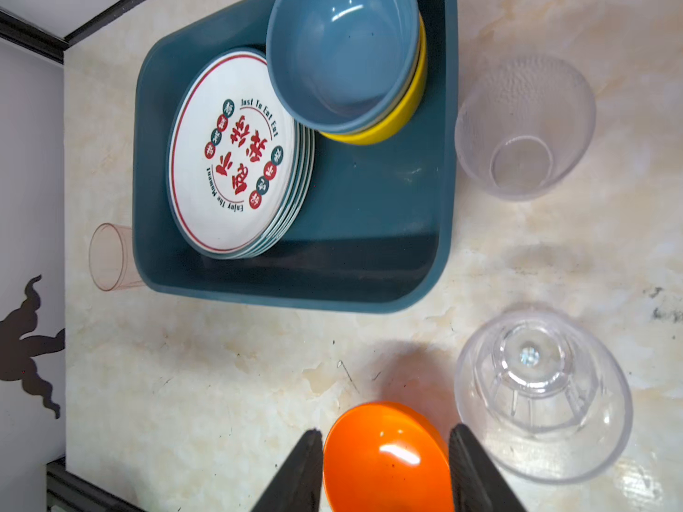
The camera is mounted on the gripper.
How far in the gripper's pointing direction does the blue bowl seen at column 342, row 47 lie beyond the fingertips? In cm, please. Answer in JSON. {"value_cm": 23.9}
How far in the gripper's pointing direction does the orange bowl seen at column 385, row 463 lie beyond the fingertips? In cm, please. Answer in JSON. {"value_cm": 11.8}
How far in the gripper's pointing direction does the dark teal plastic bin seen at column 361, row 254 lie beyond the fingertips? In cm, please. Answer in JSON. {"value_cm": 21.4}
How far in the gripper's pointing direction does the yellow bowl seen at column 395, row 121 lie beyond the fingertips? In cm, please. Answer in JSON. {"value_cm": 19.1}
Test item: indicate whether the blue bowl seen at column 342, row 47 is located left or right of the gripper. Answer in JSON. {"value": "left"}
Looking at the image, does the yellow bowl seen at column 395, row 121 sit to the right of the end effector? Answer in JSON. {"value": true}
